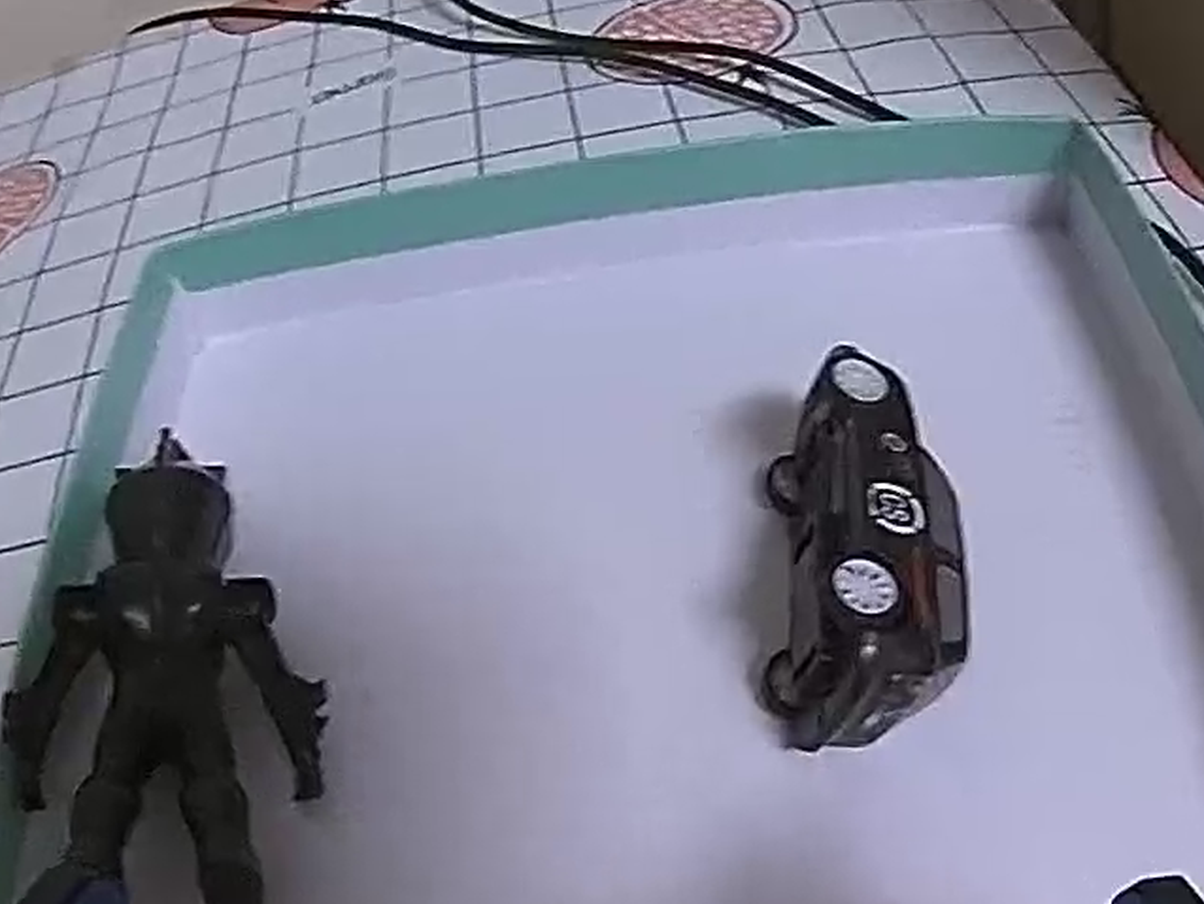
If the figurine at column 168, row 608 and the black toy car at column 882, row 601 swapped places, which one would move rightward in the picture, the black toy car at column 882, row 601 or the figurine at column 168, row 608?
The figurine.
From the camera's view, is it untrue that the figurine at column 168, row 608 is not to the left of the black toy car at column 882, row 601?
Yes.
